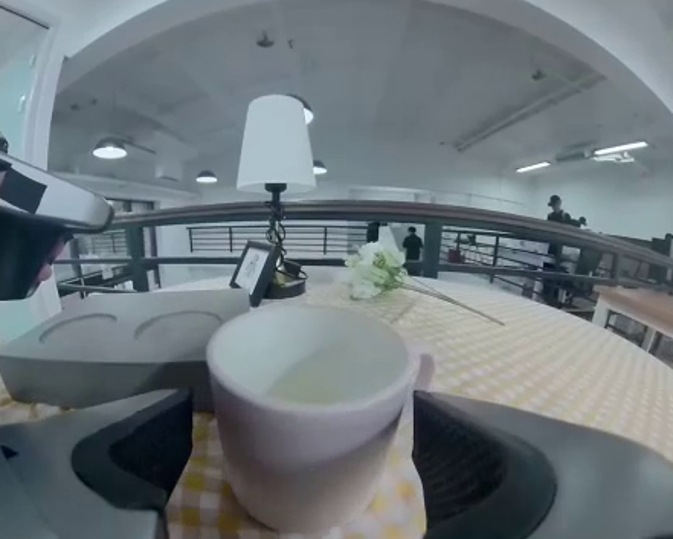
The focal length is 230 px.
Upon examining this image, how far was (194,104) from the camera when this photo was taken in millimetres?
2967

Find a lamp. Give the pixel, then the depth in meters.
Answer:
(276, 144), 0.371 meters

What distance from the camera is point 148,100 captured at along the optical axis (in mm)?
2447

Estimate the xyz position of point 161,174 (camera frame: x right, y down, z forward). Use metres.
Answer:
(-3.126, -1.803, 3.330)

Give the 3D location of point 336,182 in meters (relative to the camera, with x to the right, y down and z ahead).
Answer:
(0.031, -2.047, 5.308)

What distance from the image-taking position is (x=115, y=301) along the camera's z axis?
7.93 inches

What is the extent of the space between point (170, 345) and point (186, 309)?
0.078 metres

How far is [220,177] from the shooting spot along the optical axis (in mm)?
4715

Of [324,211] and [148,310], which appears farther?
[324,211]

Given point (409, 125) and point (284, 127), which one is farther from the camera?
point (409, 125)

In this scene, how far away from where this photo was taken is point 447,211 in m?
0.843

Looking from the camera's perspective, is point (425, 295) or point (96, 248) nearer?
point (425, 295)

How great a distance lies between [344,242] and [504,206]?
14.509 ft

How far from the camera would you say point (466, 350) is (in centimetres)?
25.7

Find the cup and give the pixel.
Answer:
[305, 411]

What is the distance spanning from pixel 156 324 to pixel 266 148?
1.101 feet

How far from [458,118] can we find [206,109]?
15.140 ft

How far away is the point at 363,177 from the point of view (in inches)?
205.89

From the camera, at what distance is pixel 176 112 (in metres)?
3.005
